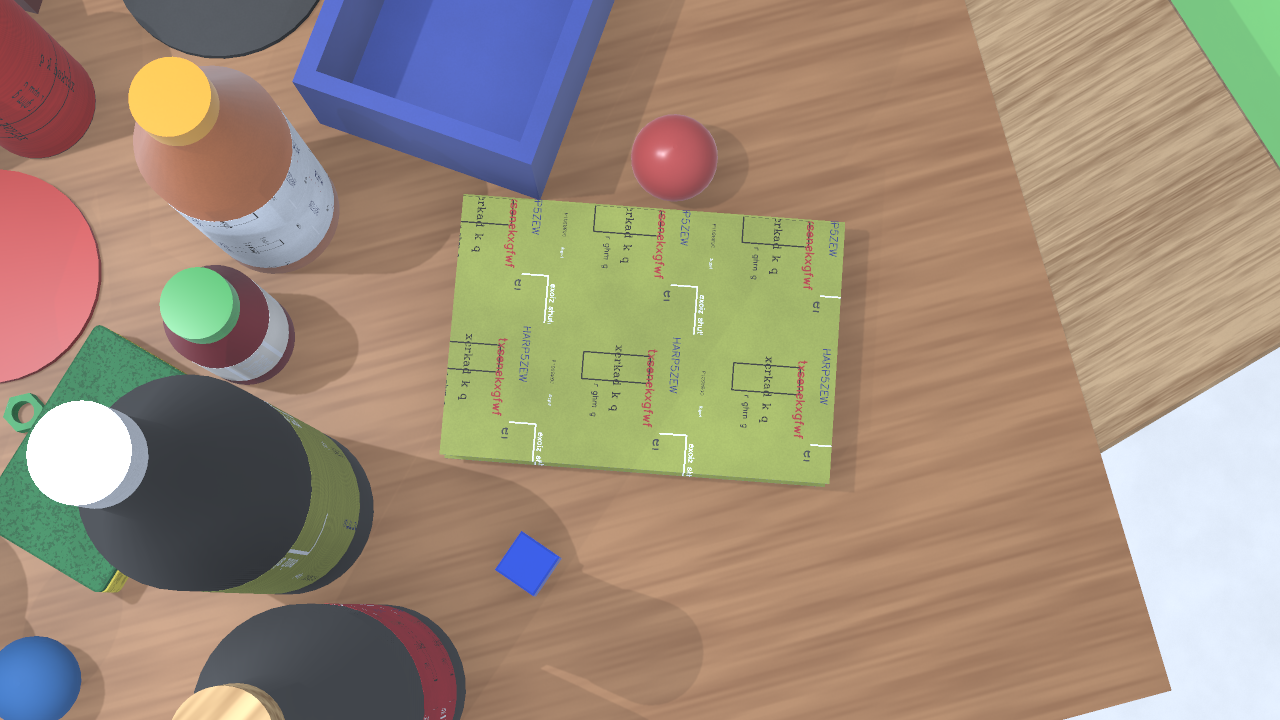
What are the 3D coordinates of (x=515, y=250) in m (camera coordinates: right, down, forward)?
(-0.057, -0.050, 0.790)

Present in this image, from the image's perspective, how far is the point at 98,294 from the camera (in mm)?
807

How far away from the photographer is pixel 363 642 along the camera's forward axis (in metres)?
0.592

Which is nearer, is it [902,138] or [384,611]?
[384,611]

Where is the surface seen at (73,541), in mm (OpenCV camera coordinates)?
(-249, 80, 763)

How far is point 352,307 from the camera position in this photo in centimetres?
80.7

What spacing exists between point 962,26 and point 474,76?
0.233 meters

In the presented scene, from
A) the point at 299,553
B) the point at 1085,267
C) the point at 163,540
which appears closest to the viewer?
the point at 163,540

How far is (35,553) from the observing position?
0.762 m

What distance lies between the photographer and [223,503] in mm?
576

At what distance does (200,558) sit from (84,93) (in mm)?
305

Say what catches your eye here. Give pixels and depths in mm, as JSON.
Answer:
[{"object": "ball", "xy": [37, 679], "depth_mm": 746}, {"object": "book", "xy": [644, 340], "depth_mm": 784}]

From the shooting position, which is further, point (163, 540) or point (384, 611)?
point (384, 611)

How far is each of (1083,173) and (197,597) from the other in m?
0.454

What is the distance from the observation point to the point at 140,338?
2.642ft

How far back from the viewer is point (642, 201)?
2.671ft

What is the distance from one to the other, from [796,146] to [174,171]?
29.7 centimetres

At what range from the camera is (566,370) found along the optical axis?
2.566ft
